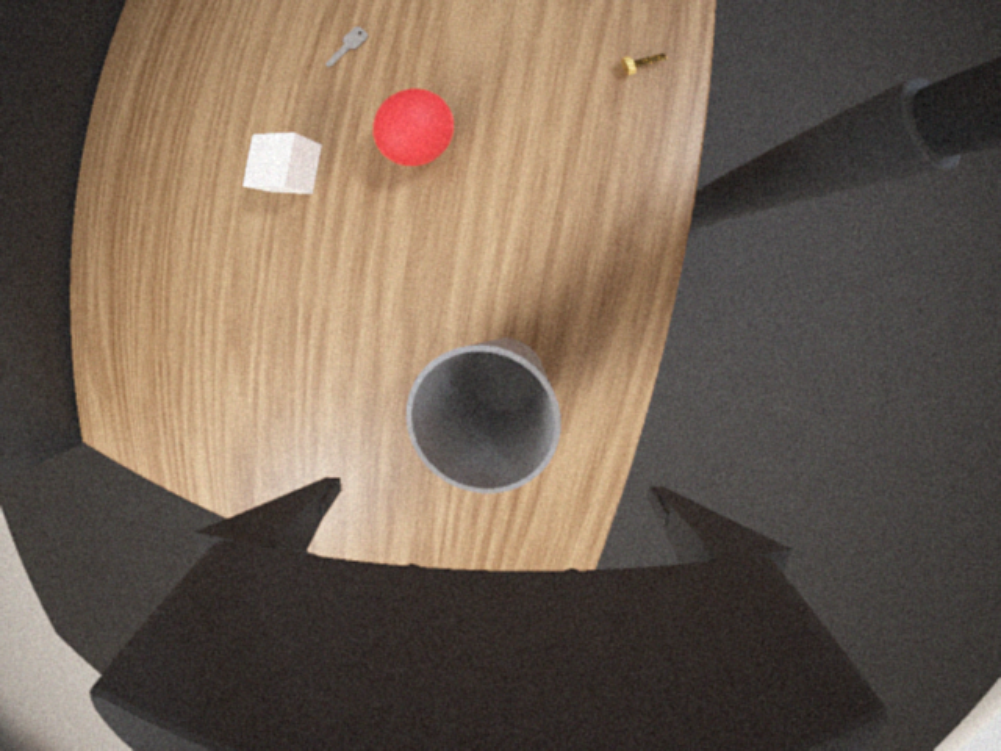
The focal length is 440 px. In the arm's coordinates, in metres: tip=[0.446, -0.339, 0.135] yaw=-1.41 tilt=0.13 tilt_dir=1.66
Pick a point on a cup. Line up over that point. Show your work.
Cup: at (485, 416)
Where the gripper would land: (530, 370)
Error right in the picture ≈ -0.030 m
Error up in the picture ≈ -0.033 m
Picture right, in the arm's axes = (cos(yaw), sin(yaw)) = (cos(-1.41), sin(-1.41)) = (0.160, -0.987)
Picture up, in the arm's axes = (-sin(yaw), cos(yaw)) = (0.987, 0.160)
Move = error right × picture right + error up × picture up = -0.030 × (0.160, -0.987) + (-0.033) × (0.987, 0.160) = (-0.037, 0.024) m
Target = tip + move = (0.446, -0.339) + (-0.037, 0.024) = (0.409, -0.315) m
Distance to move = √((-0.037)² + 0.024²) = 0.044 m
Already lined up (within 0.02 m)? 0.044 ≥ 0.02, so no
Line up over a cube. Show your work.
Cube: at (282, 163)
Where the gripper would land: (530, 370)
Error right in the picture ≈ -0.184 m
Error up in the picture ≈ 0.157 m
Picture right, in the arm's axes = (cos(yaw), sin(yaw)) = (cos(-1.41), sin(-1.41)) = (0.160, -0.987)
Picture up, in the arm's axes = (-sin(yaw), cos(yaw)) = (0.987, 0.160)
Move = error right × picture right + error up × picture up = -0.184 × (0.160, -0.987) + 0.157 × (0.987, 0.160) = (0.126, 0.207) m
Target = tip + move = (0.446, -0.339) + (0.126, 0.207) = (0.572, -0.132) m
Distance to move = √(0.126² + 0.207²) = 0.242 m
Already lined up (within 0.02 m)? 0.242 ≥ 0.02, so no
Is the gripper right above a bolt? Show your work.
Bolt: at (640, 61)
Where the gripper would land: (530, 370)
Error right in the picture ≈ 0.075 m
Error up in the picture ≈ 0.237 m
Picture right, in the arm's axes = (cos(yaw), sin(yaw)) = (cos(-1.41), sin(-1.41)) = (0.160, -0.987)
Picture up, in the arm's axes = (-sin(yaw), cos(yaw)) = (0.987, 0.160)
Move = error right × picture right + error up × picture up = 0.075 × (0.160, -0.987) + 0.237 × (0.987, 0.160) = (0.246, -0.036) m
Target = tip + move = (0.446, -0.339) + (0.246, -0.036) = (0.692, -0.375) m
Distance to move = √(0.246² + (-0.036)²) = 0.249 m
Lined up (within 0.02 m)? 0.249 ≥ 0.02, so no
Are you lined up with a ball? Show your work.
Ball: at (413, 127)
Where the gripper would land: (530, 370)
Error right in the picture ≈ -0.075 m
Error up in the picture ≈ 0.166 m
Picture right, in the arm's axes = (cos(yaw), sin(yaw)) = (cos(-1.41), sin(-1.41)) = (0.160, -0.987)
Picture up, in the arm's axes = (-sin(yaw), cos(yaw)) = (0.987, 0.160)
Move = error right × picture right + error up × picture up = -0.075 × (0.160, -0.987) + 0.166 × (0.987, 0.160) = (0.152, 0.101) m
Target = tip + move = (0.446, -0.339) + (0.152, 0.101) = (0.598, -0.238) m
Distance to move = √(0.152² + 0.101²) = 0.182 m
Lined up (within 0.02 m)? 0.182 ≥ 0.02, so no
